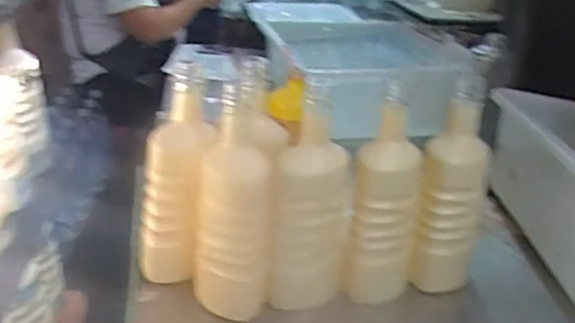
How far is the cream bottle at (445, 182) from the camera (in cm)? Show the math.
Edge pixels: (464, 99), (439, 292)
Physical size ≈ 23.1 cm
Apparent size = √((464 − 439)² + (292 − 99)²) = 195 px
Focal length ≈ 610 px
Distance from the camera = focal length × physical size ÷ apparent size = 610 × 23.1 ÷ 195 = 72.3 cm
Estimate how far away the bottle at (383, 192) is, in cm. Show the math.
Edge pixels: (395, 83), (373, 303)
Physical size ≈ 25.2 cm
Apparent size = √((395 − 373)² + (303 − 83)²) = 221 px
Distance from the camera = focal length × physical size ÷ apparent size = 610 × 25.2 ÷ 221 = 69.6 cm
